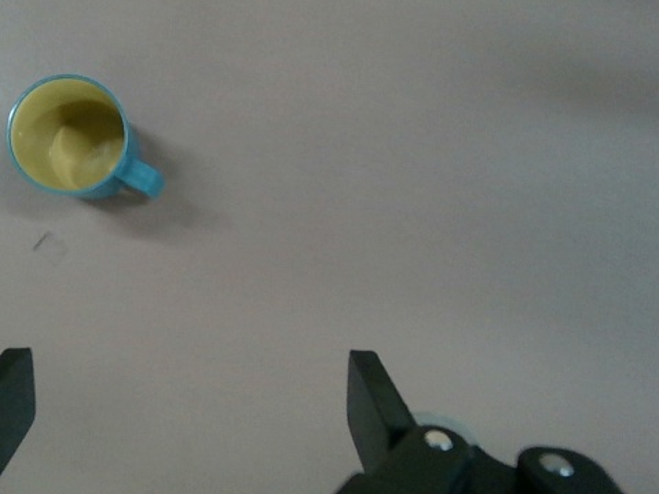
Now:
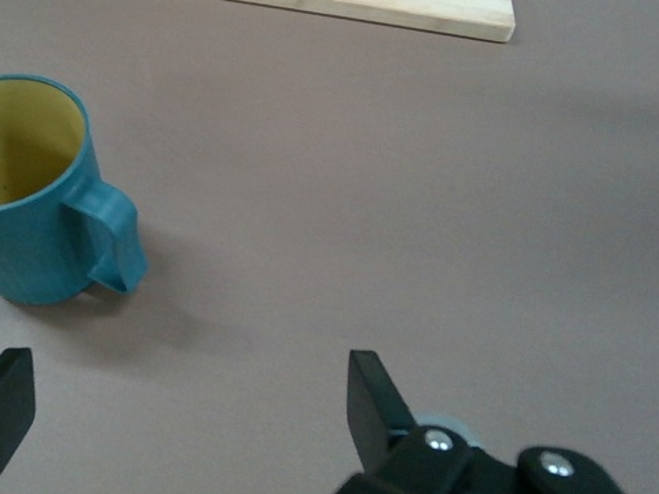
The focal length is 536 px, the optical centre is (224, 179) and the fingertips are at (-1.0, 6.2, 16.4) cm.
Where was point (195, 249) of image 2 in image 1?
[195, 156]
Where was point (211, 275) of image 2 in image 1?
[207, 177]
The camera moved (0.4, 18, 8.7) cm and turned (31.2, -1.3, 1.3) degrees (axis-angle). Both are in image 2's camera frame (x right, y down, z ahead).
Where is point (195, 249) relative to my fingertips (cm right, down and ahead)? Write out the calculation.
Same point in image 1: (195, 156)
Lens distortion: small
Without the rotation = (195, 156) rotated by (-31.2, 1.3, -1.3) degrees = (207, 473)
Shift in y = 473 - 249 = 224 px
Pixels from centre = 473 - 179 = 294 px
Depth = (focal length * move down - pixels from centre * move ahead) / shift = (536 * 18 - 294 * 8.7) / 224 = (9648 - 2557.8) / 224 = 7090.2 / 224 = 31.7 cm
Right of the camera = (x - centre x) * depth / focal length = (195 - 224) * 31.7 / 536 = -1.7 cm
Down from the camera = (y - centre y) * depth / focal length = (249 - 179) * 31.7 / 536 = 4.1 cm
From the fingertips = (right, down, depth) - fingertips = (-1.7, 4.1, 31.7) - (-1.0, 6.2, 16.4) = (-0.7, -2.1, 15.3) cm
Between the fingers? no
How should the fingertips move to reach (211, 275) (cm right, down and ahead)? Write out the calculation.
Same point in image 1: (207, 177)
Lens distortion: small
Without the rotation = (207, 177) rotated by (-31.2, 1.3, -1.3) degrees = (221, 501)
Shift in y = 501 - 275 = 226 px
Pixels from centre = 501 - 179 = 322 px
Depth = (focal length * move down - pixels from centre * move ahead) / shift = (536 * 18 - 322 * 8.7) / 226 = (9648 - 2801.4) / 226 = 6846.6 / 226 = 30.3 cm
Right of the camera = (x - centre x) * depth / focal length = (211 - 224) * 30.3 / 536 = -0.7 cm
Down from the camera = (y - centre y) * depth / focal length = (275 - 179) * 30.3 / 536 = 5.4 cm
From the fingertips = (right, down, depth) - fingertips = (-0.7, 5.4, 30.3) - (-1.0, 6.2, 16.4) = (0.3, -0.8, 13.9) cm
Between the fingers? no
